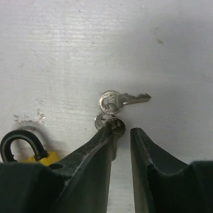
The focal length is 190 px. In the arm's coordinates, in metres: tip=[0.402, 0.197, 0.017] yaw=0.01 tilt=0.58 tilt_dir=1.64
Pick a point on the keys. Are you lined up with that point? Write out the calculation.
Keys: at (115, 103)
Going straight down, the gripper lands at: (121, 126)
Error right in the image ≈ -0.005 m
Error up in the image ≈ 0.018 m
Image right, in the arm's axes = (cos(yaw), sin(yaw)) = (cos(0.01), sin(0.01)) = (1.000, 0.010)
Image up, in the arm's axes = (-sin(yaw), cos(yaw)) = (-0.010, 1.000)
Move = error right × image right + error up × image up = -0.005 × (1.000, 0.010) + 0.018 × (-0.010, 1.000) = (-0.005, 0.018) m
Target = tip + move = (0.402, 0.197) + (-0.005, 0.018) = (0.397, 0.215) m
Length of the move = √((-0.005)² + 0.018²) = 0.019 m
Lined up (within 0.02 m)? 0.019 < 0.02, so yes
